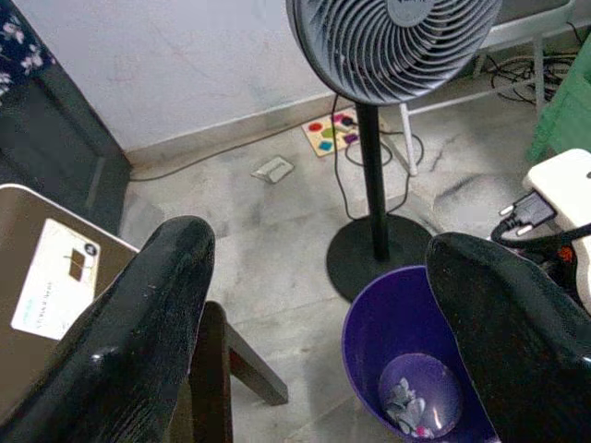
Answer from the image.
- If I'm looking through this camera, how far away is point column 541, row 16?
Options: 1693 mm | 599 mm | 1197 mm | 847 mm
- 847 mm
- What distance separates point column 491, row 279 from the camera?
Options: 36 mm | 73 mm
- 73 mm
- what is distance of point column 60, row 80 to the camera
Options: 282 mm | 560 mm | 1115 mm | 2218 mm
- 1115 mm
- Tell me how far it is between point column 535, row 23 and point column 541, row 273.
Options: 551 mm | 1037 mm
- 1037 mm
- Tell me the distance from the camera to point column 372, row 160.
Options: 354 mm | 724 mm
- 724 mm
